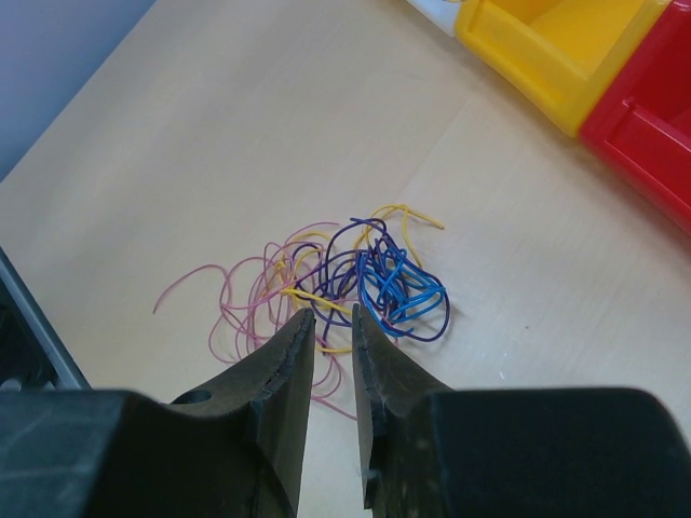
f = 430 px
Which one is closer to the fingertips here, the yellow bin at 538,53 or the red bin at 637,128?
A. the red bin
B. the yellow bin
A
